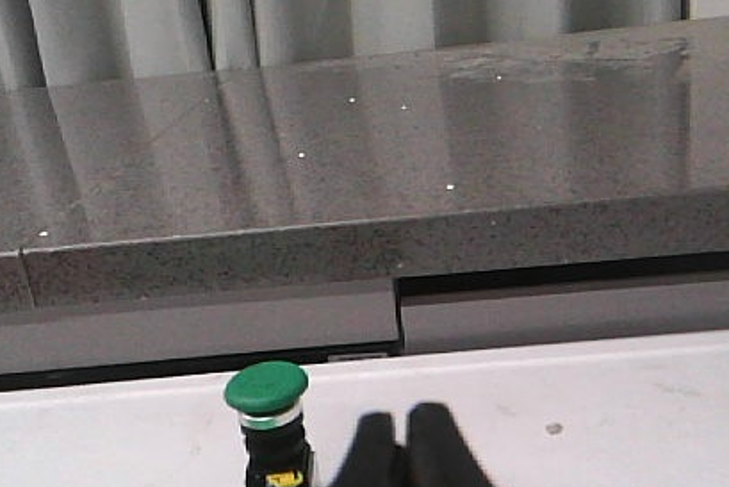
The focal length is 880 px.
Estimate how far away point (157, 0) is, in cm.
111.0
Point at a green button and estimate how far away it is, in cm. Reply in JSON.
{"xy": [268, 387], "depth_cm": 39.7}
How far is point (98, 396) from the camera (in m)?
0.562
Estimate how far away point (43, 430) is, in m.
0.532
